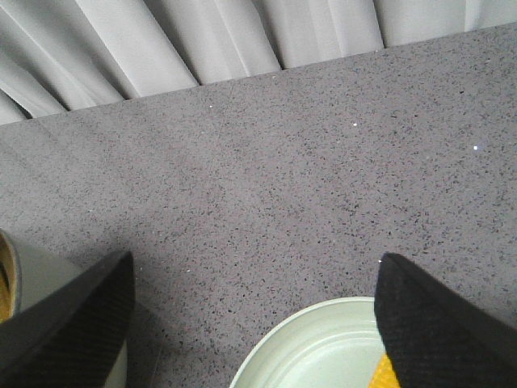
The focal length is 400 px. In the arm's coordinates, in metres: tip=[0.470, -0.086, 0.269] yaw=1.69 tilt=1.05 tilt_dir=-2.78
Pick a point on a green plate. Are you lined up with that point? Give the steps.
Green plate: at (327, 345)
Spot straight below the gripper: below the image
Error right in the image ~ -0.023 m
Error up in the image ~ 0.032 m
Image right, in the arm's axes = (cos(yaw), sin(yaw)) = (cos(1.69), sin(1.69)) = (-0.119, 0.993)
Image up, in the arm's axes = (-sin(yaw), cos(yaw)) = (-0.993, -0.119)
Move = error right * image right + error up * image up = -0.023 * (-0.119, 0.993) + 0.032 * (-0.993, -0.119) = (-0.029, -0.027) m
Target = tip + move = (0.470, -0.086) + (-0.029, -0.027) = (0.441, -0.113) m
Distance to move = sqrt((-0.029)**2 + (-0.027)**2) = 0.040 m
Lined up (within 0.02 m)? 0.040 >= 0.02, so no
